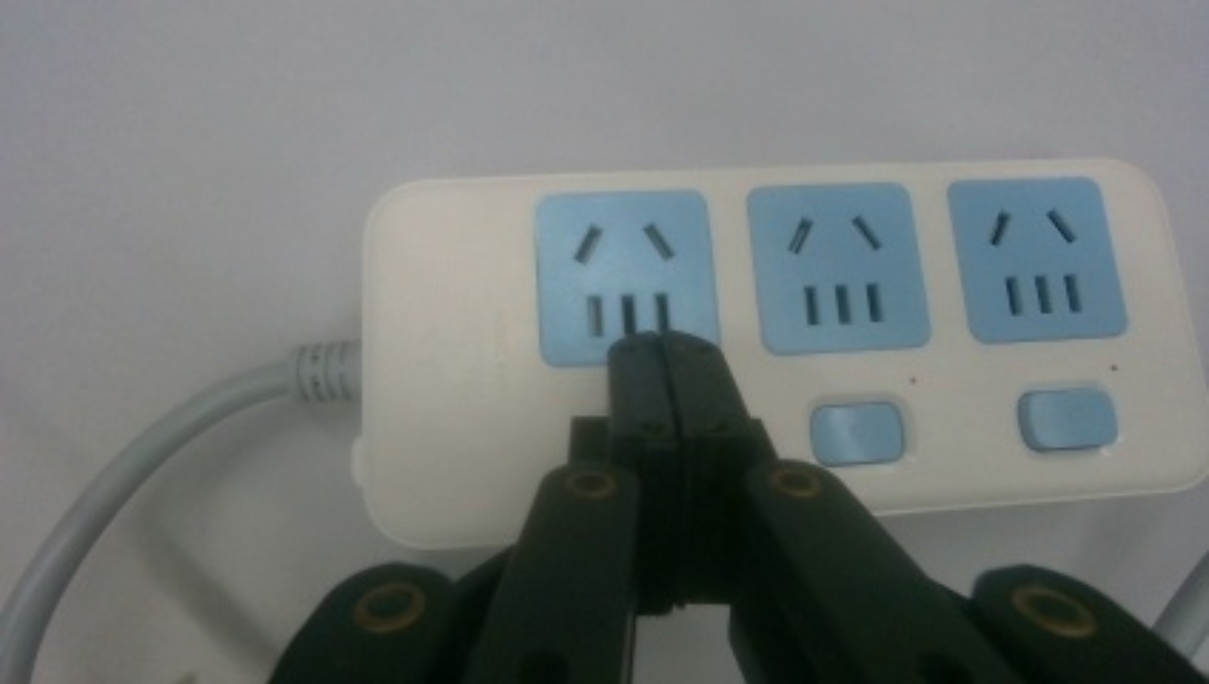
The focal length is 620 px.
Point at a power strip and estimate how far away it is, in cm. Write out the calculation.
Pixel: (939, 306)
Edges: (367, 367), (1190, 331)
Size in pixels = √((1190 − 367)² + (367 − 331)²) = 824 px
Physical size ≈ 16.3 cm
Depth = focal length × physical size / size in pixels = 620 × 16.3 / 824 = 12.3 cm
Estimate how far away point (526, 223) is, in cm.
12.0
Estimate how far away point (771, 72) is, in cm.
16.3
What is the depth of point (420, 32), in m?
0.158
